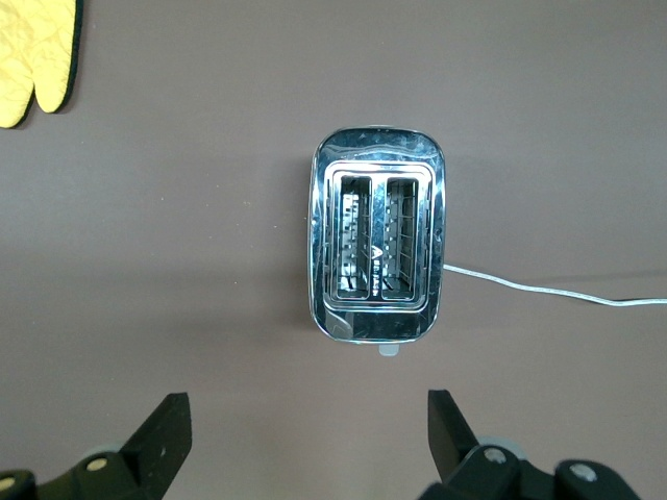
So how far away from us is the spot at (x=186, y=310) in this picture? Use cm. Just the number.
64.4
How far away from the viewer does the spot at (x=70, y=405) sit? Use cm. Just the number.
65.8
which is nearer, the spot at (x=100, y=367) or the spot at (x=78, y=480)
spot at (x=78, y=480)
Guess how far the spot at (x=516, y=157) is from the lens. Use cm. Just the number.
62.4
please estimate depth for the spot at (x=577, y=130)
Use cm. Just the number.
62.1
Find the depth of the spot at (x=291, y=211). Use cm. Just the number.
63.1
